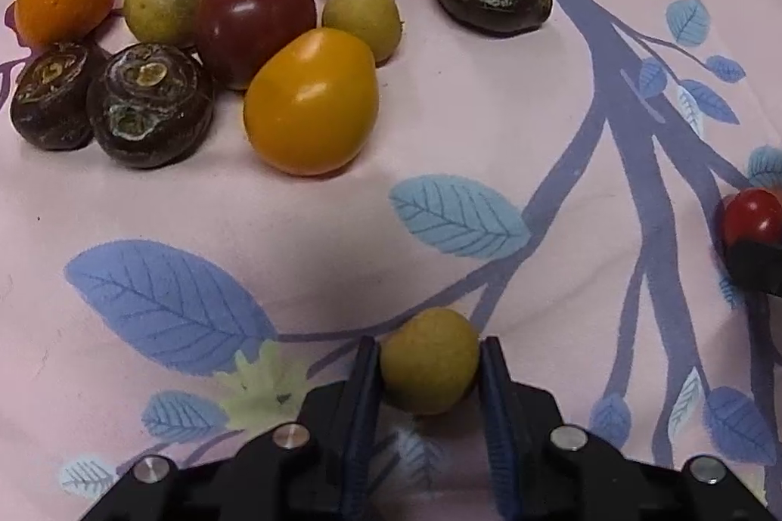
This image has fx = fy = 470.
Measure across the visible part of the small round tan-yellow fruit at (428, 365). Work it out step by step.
Real size ≈ 2.7 cm
Edge pixels: (428, 308), (428, 416)
Apparent size = 416 − 308 = 108 px
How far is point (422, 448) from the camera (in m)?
0.114
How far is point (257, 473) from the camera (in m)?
0.065
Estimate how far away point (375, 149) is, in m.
0.149
